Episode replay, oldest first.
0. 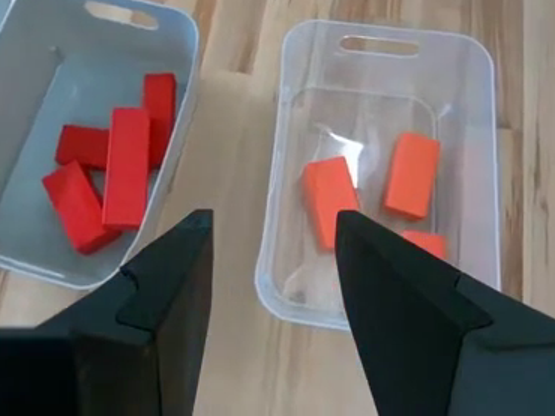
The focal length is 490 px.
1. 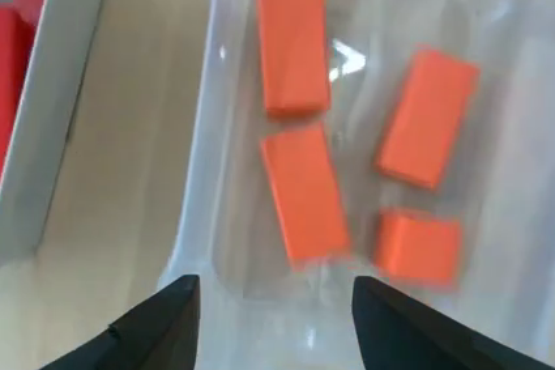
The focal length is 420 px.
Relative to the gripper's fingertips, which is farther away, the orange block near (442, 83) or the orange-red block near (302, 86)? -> orange block
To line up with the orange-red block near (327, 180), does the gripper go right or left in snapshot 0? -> right
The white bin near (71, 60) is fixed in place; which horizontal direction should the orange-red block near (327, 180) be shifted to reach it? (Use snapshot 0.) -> left
